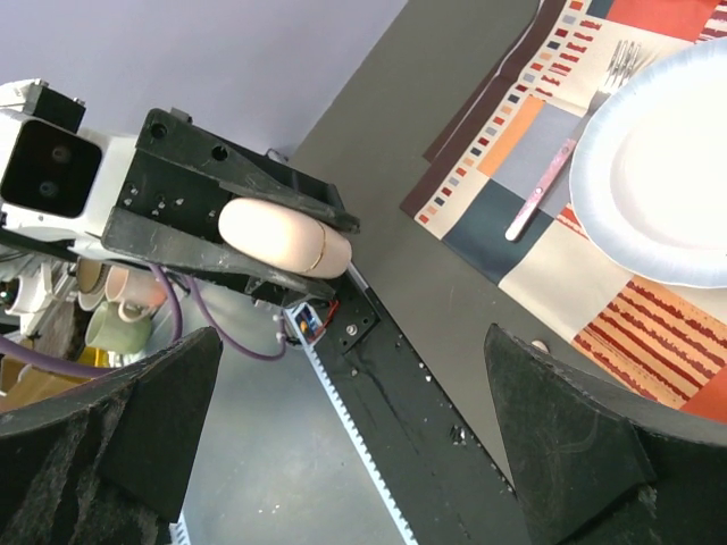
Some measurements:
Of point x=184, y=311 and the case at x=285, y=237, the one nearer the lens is the case at x=285, y=237.
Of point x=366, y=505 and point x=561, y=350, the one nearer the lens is point x=561, y=350.
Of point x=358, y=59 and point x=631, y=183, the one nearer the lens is point x=631, y=183.
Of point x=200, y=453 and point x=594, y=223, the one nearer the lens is point x=594, y=223.
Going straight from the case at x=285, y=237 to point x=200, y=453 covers 25.5 inches.
